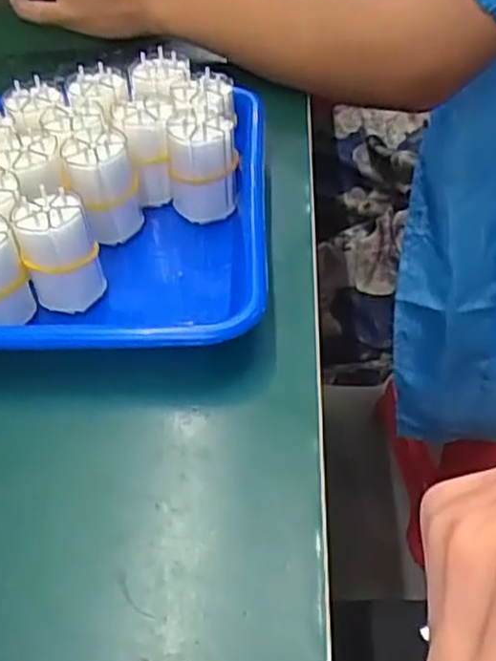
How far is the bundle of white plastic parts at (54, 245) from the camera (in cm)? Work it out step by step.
Edges: (38, 196), (83, 312)
Physical size ≈ 6.8 cm
Size in pixels = sqrt((83 - 38)^2 + (312 - 196)^2) = 124 px
Focal length ≈ 740 px
Depth = focal length * physical size / size in pixels = 740 * 6.8 / 124 = 40.6 cm
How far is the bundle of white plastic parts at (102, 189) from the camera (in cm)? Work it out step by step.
Edges: (76, 134), (115, 246)
Physical size ≈ 6.9 cm
Size in pixels = sqrt((115 - 76)^2 + (246 - 134)^2) = 119 px
Depth = focal length * physical size / size in pixels = 740 * 6.9 / 119 = 42.9 cm
